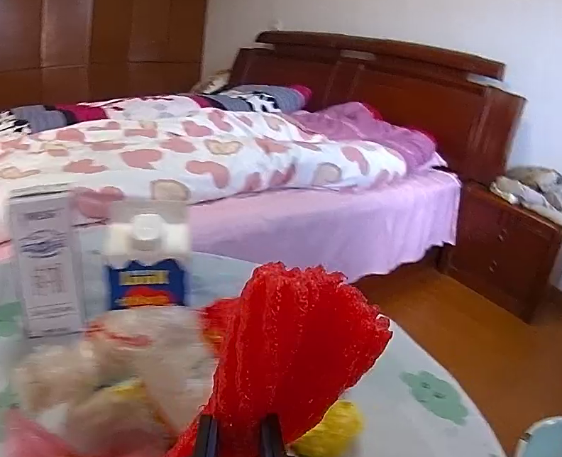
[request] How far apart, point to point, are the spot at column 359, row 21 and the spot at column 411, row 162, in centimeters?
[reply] Best guess: 134.9 centimeters.
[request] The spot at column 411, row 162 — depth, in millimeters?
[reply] Roughly 1746 millimeters.
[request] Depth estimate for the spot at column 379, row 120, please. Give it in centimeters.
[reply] 211.9 centimeters, roughly.
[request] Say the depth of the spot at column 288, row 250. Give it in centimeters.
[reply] Around 124.7 centimeters.
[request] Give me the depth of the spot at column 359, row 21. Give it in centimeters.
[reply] That's 257.5 centimeters.
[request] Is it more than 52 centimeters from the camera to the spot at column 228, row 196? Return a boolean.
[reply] True
